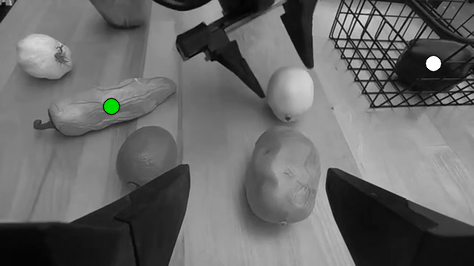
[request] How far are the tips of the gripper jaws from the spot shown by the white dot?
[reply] approx. 322 mm
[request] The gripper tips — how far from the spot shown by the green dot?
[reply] approx. 185 mm
